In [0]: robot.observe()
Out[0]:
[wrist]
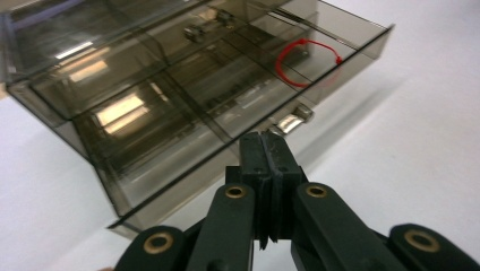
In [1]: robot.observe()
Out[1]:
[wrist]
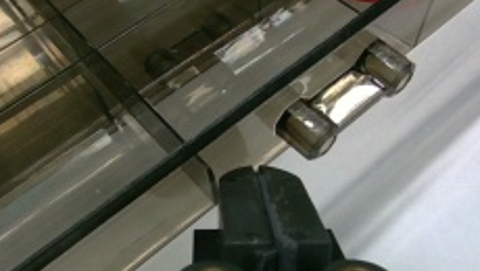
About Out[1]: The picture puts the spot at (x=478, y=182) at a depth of 5.5 inches.
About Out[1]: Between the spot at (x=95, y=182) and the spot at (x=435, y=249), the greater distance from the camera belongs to the spot at (x=95, y=182).
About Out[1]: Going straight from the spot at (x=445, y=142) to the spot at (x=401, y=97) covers 0.9 inches.
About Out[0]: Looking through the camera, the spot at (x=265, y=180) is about 3.0 inches away.
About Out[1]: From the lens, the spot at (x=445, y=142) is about 5.9 inches away.
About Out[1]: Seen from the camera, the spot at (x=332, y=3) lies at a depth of 8.0 inches.
